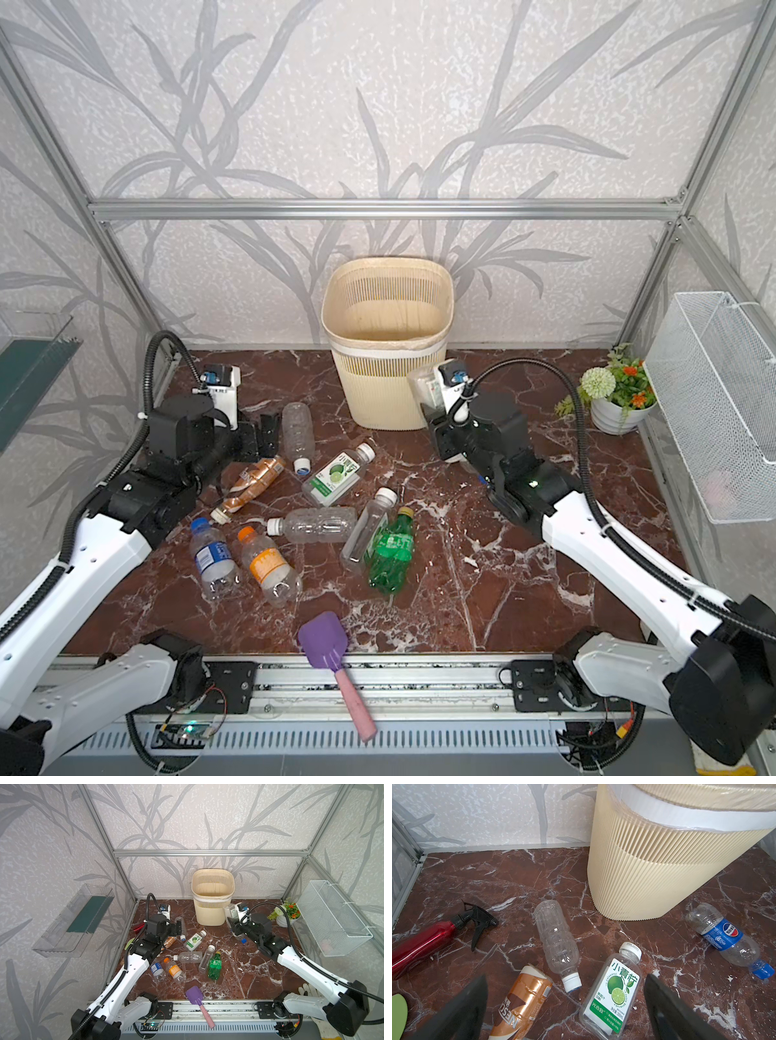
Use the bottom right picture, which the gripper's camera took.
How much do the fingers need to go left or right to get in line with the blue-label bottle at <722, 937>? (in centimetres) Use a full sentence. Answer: The lateral offset of the blue-label bottle at <722, 937> from the gripper fingertips is 32.7 centimetres to the right.
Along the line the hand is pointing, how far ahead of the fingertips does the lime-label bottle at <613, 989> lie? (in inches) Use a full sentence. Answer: The approach depth from the fingertips to the lime-label bottle at <613, 989> is about 4.9 inches.
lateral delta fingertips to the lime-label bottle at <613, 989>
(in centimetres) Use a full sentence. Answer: Relative to the jaws, the side-to-side position of the lime-label bottle at <613, 989> is 8.3 centimetres to the right.
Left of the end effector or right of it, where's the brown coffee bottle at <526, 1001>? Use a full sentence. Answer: Relative to the gripper, the brown coffee bottle at <526, 1001> is on the left.
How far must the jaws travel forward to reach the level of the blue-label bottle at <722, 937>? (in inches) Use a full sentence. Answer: In the pointing direction, the distance still to close between the jaws and the blue-label bottle at <722, 937> is 8.1 inches.
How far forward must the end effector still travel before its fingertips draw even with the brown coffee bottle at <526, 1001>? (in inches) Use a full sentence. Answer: Looking down the gripper's axis, the fingertips are behind the brown coffee bottle at <526, 1001> by 3.8 inches.
